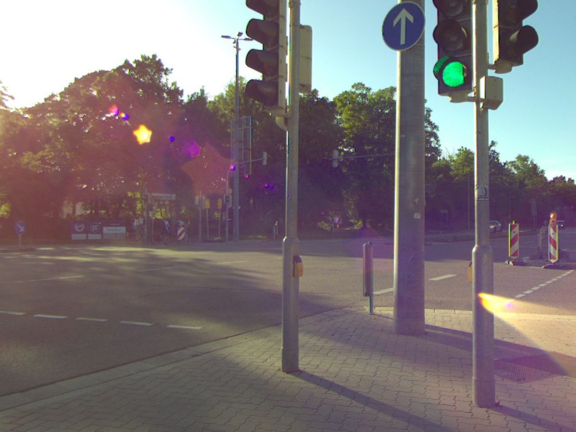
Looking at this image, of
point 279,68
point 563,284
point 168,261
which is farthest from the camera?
point 168,261

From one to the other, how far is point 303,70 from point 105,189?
50449 millimetres

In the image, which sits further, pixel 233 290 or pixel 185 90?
pixel 185 90

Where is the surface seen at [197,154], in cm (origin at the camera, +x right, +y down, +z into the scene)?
(-863, -568, 5050)

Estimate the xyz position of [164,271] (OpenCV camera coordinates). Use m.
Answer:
(-2.97, 1.29, 12.81)

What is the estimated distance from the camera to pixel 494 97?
398 centimetres

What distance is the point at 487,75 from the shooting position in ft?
13.0

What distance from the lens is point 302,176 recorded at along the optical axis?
208 feet

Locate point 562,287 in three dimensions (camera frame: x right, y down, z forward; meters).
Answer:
(5.48, 1.38, 10.33)

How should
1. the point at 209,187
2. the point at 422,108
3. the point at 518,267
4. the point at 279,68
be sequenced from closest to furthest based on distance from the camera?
1. the point at 279,68
2. the point at 422,108
3. the point at 518,267
4. the point at 209,187

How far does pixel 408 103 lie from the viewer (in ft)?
21.2

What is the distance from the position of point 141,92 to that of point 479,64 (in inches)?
2210

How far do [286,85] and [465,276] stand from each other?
230 centimetres

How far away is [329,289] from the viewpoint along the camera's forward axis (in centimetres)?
982

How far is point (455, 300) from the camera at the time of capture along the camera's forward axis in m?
8.76

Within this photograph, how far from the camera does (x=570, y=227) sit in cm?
1543

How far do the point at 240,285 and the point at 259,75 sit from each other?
628cm

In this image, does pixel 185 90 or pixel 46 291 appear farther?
pixel 185 90

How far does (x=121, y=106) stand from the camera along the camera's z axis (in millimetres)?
54631

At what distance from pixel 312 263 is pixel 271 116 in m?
10.3

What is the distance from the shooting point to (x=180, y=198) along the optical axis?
51072mm

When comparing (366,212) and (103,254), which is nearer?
(103,254)

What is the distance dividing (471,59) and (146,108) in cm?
5304
